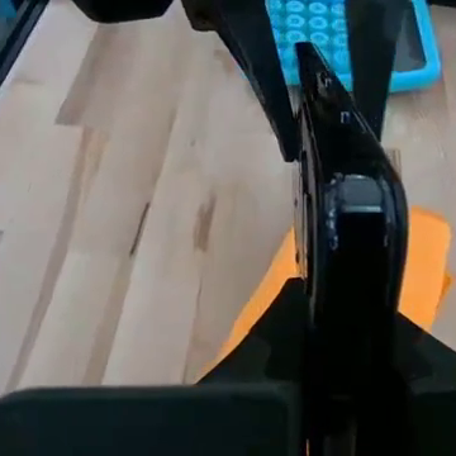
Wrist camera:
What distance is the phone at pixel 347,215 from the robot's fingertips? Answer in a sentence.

The separation between the fingertips and the phone at pixel 347,215 measures 5.6 cm.

